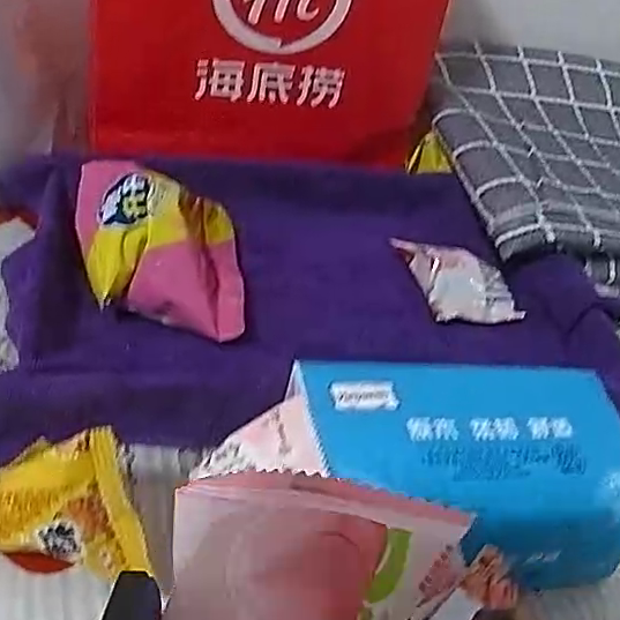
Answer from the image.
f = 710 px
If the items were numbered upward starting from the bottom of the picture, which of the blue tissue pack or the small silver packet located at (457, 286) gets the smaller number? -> The blue tissue pack
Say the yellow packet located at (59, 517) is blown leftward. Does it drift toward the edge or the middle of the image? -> The edge
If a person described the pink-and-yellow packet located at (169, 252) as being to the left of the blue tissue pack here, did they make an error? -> No
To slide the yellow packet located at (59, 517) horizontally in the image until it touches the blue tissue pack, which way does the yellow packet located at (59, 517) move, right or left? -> Right
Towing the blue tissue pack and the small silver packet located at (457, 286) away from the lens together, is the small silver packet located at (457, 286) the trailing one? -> No
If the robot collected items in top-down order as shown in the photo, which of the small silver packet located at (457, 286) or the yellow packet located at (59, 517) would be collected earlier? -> The small silver packet
